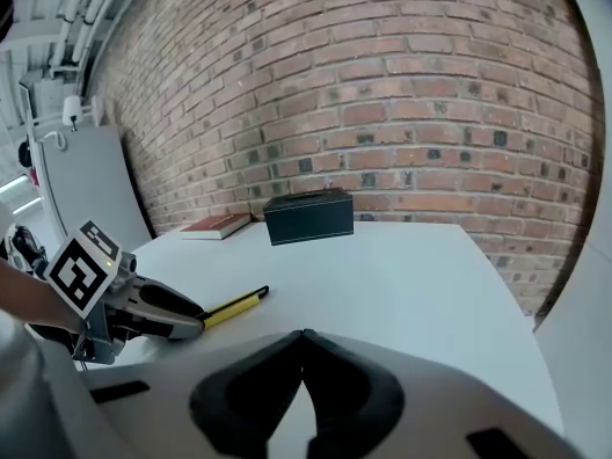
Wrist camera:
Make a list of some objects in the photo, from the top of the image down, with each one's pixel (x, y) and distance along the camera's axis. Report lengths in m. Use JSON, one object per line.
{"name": "black box", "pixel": [328, 212], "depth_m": 0.380}
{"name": "red book", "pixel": [219, 227], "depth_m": 0.531}

